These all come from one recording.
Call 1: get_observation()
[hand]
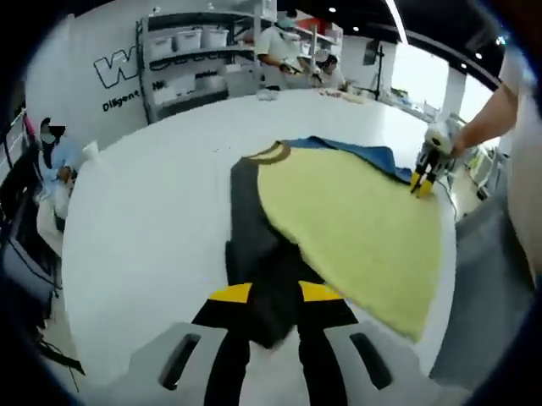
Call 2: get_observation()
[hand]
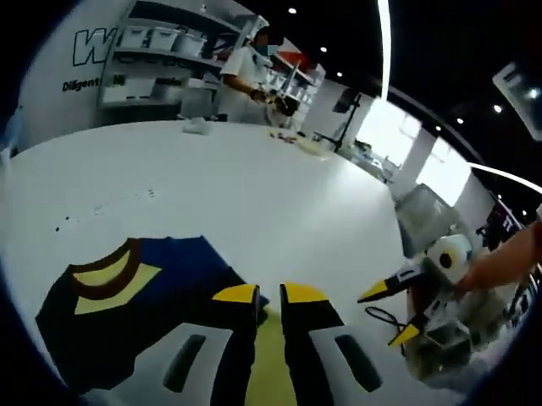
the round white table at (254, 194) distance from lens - 0.456 m.
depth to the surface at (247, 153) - 0.697 m.
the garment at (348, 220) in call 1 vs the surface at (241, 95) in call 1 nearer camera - The garment at (348, 220) in call 1.
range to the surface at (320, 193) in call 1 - 0.314 m.
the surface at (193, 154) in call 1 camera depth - 0.422 m.
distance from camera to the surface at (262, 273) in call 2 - 0.269 m.
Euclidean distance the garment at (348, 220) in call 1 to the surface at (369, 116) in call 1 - 0.882 m.
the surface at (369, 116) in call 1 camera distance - 0.841 m.
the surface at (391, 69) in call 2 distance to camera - 2.617 m.
